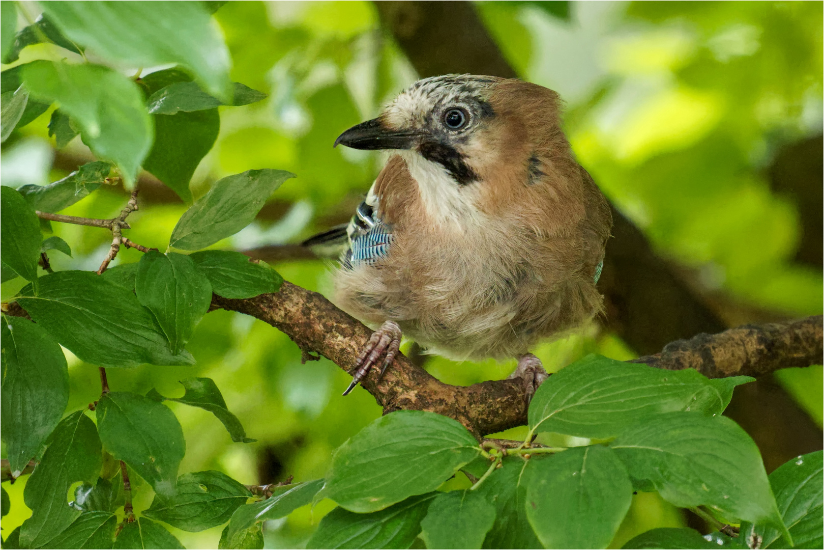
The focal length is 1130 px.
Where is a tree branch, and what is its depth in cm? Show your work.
Pixel: (508, 393)
Endpoints: (212, 303), (817, 360)
Size in pixels = sqrt((817 - 212)**2 + (360 - 303)**2) = 608 px
Physical size ~ 21.9 cm
Depth = focal length * physical size / size in pixels = 1130 * 21.9 / 608 = 40.7 cm
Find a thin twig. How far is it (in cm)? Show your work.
Pixel: (79, 220)
Endpoints: (34, 212), (130, 227)
Size in pixels = sqrt((130 - 34)**2 + (227 - 212)**2) = 97 px
Physical size ~ 3.0 cm
Depth = focal length * physical size / size in pixels = 1130 * 3.0 / 97 = 34.9 cm
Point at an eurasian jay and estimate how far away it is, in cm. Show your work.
Pixel: (471, 225)
Endpoints: (459, 359), (486, 77)
Size in pixels = sqrt((486 - 459)**2 + (359 - 77)**2) = 283 px
Physical size ~ 11.2 cm
Depth = focal length * physical size / size in pixels = 1130 * 11.2 / 283 = 44.7 cm
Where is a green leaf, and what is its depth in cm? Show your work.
Pixel: (621, 396)
Endpoints: (529, 406), (752, 379)
Size in pixels = sqrt((752 - 529)**2 + (406 - 379)**2) = 225 px
Physical size ~ 5.9 cm
Depth = focal length * physical size / size in pixels = 1130 * 5.9 / 225 = 29.6 cm
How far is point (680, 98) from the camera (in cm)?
58.9
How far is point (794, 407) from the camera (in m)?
0.570
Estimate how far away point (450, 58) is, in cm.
56.2
